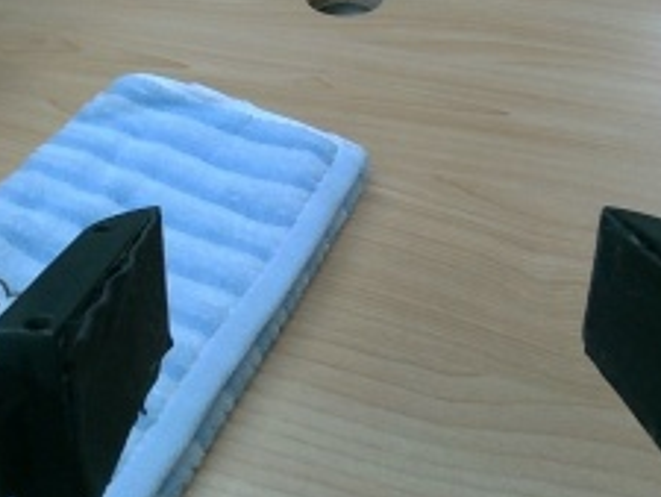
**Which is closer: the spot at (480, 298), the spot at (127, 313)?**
spot at (127, 313)

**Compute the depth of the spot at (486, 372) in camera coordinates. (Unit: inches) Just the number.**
8.7

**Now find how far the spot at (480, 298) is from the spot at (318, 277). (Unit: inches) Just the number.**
2.4

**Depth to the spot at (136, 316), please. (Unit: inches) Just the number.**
3.3

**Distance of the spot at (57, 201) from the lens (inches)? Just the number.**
9.8

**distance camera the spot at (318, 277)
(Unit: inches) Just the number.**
9.8

